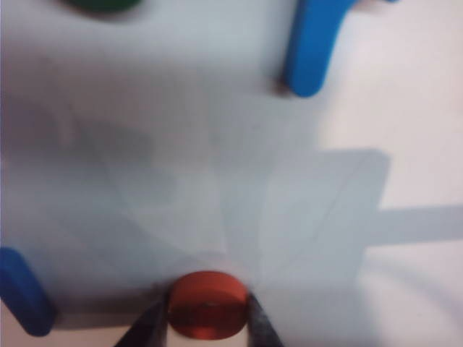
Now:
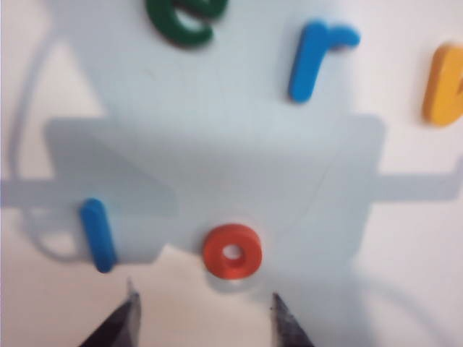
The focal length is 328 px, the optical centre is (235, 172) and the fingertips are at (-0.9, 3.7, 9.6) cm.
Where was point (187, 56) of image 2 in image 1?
[110, 27]
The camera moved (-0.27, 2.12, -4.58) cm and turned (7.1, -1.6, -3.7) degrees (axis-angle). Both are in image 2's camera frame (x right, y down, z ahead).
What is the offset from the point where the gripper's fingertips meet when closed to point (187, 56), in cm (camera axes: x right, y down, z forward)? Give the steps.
Same point in image 1: (110, 27)
Lens distortion: small
With the camera's turn undone = (110, 27) rotated by (-7.1, 1.6, 3.7) degrees = (134, 67)
Parallax in x = 134 - 187 = -53 px
Pixels from centre = 134 - 235 = -101 px
Depth = (focal length · move right - pixels from centre · move ahead) / parallax = (328 · (-0.27) - (-101) · (-4.58)) / (-53) = (-88.56 - 462.58) / (-53) = -551.14 / (-53) = 10.4 cm
Right of the camera = (x - centre x) · depth / focal length = (187 - 235) · 10.4 / 328 = -1.5 cm
Down from the camera = (y - centre y) · depth / focal length = (56 - 172) · 10.4 / 328 = -3.7 cm
Offset = (right, down, depth) - fingertips = (-1.5, -3.7, 10.4) - (-0.9, 3.7, 9.6) = (-0.6, -7.4, 0.8) cm
Is that point where the fingertips would close? no
